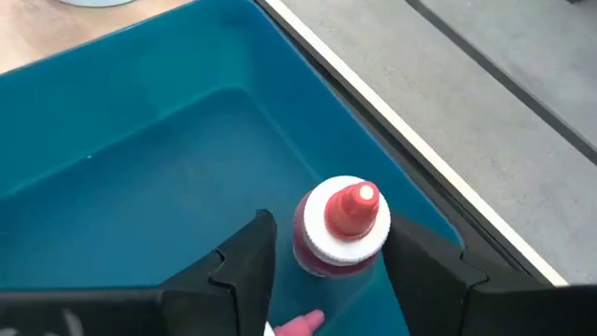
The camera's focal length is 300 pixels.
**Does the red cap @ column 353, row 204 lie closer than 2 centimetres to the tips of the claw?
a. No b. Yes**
a.

